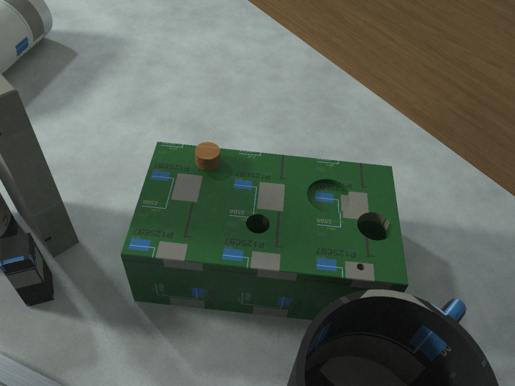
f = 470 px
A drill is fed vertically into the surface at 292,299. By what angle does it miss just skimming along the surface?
~0 deg

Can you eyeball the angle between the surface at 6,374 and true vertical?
~90 deg

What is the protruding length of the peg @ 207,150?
~1.1 centimetres

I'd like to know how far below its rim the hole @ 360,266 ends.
~0.5 centimetres

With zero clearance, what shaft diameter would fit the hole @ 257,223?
~1.4 centimetres

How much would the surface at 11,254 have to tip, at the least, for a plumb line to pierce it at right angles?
~0 deg

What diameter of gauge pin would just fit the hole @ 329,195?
~2.9 centimetres

